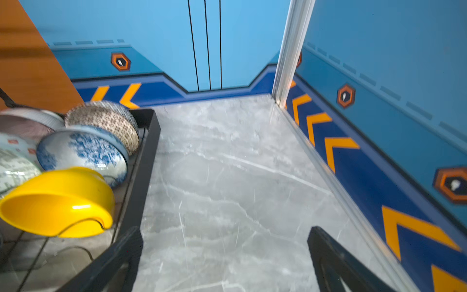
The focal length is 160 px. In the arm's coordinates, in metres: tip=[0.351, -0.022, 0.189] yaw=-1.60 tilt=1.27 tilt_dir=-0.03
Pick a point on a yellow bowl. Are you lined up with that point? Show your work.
Yellow bowl: pixel (62, 204)
Where the gripper would land, going straight down: (225, 283)
Offset right in the image ≈ -0.232 m
Offset up in the image ≈ 0.077 m
Image right, in the arm's axes = (cos(yaw), sin(yaw)) = (cos(-1.60), sin(-1.60)) = (-0.029, -1.000)
Image up, in the arm's axes = (-sin(yaw), cos(yaw)) = (1.000, -0.029)
Move = offset right · image right + offset up · image up = -0.232 · (-0.029, -1.000) + 0.077 · (1.000, -0.029) = (0.084, 0.230) m
New position = tip + move = (0.351, -0.022) + (0.084, 0.230) = (0.435, 0.208) m
Length of the move = √(0.084² + 0.230²) = 0.245 m
Lined up (within 0.02 m)? 0.245 ≥ 0.02, so no
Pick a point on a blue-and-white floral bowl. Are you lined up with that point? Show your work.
Blue-and-white floral bowl: pixel (70, 148)
Where the gripper would land, going straight down: (225, 283)
Offset right in the image ≈ -0.263 m
Offset up in the image ≈ 0.159 m
Image right, in the arm's axes = (cos(yaw), sin(yaw)) = (cos(-1.60), sin(-1.60)) = (-0.029, -1.000)
Image up, in the arm's axes = (-sin(yaw), cos(yaw)) = (1.000, -0.029)
Move = offset right · image right + offset up · image up = -0.263 · (-0.029, -1.000) + 0.159 · (1.000, -0.029) = (0.167, 0.258) m
New position = tip + move = (0.351, -0.022) + (0.167, 0.258) = (0.518, 0.236) m
Length of the move = √(0.167² + 0.258²) = 0.307 m
Lined up (within 0.02 m)? 0.307 ≥ 0.02, so no
